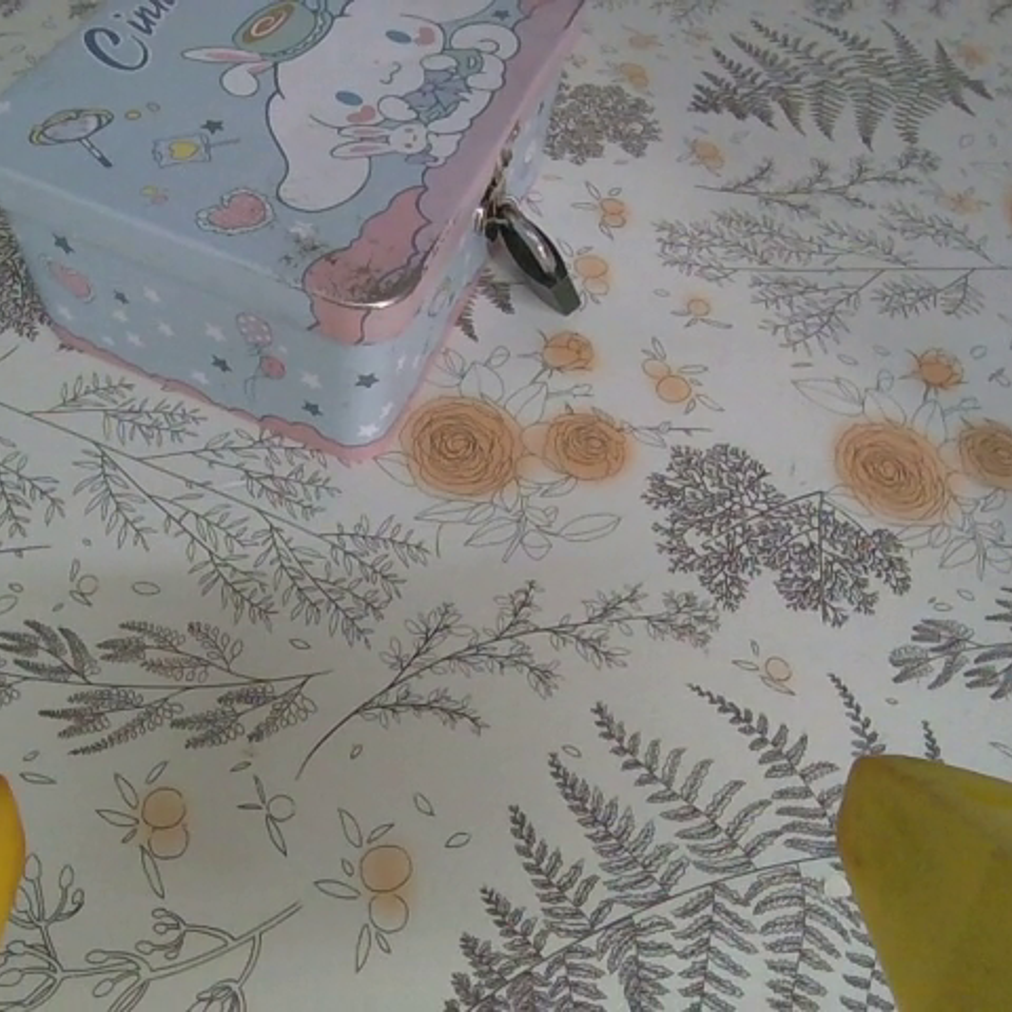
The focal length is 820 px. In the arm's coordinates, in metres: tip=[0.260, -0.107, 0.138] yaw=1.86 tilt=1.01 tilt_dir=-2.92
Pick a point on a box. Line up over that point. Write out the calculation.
Box: at (239, 188)
Spot straight below the gripper: (373, 917)
Gap right in the picture ~ -0.041 m
Gap up in the picture ~ 0.164 m
Picture right, in the arm's axes = (cos(yaw), sin(yaw)) = (cos(1.86), sin(1.86)) = (-0.285, 0.958)
Picture up, in the arm's axes = (-sin(yaw), cos(yaw)) = (-0.958, -0.285)
Move = gap right * picture right + gap up * picture up = -0.041 * (-0.285, 0.958) + 0.164 * (-0.958, -0.285) = (-0.145, -0.086) m
Target = tip + move = (0.260, -0.107) + (-0.145, -0.086) = (0.115, -0.193) m
Length of the move = sqrt((-0.145)**2 + (-0.086)**2) = 0.169 m
Lined up before moving (within 0.02 m)? 0.169 >= 0.02, so no
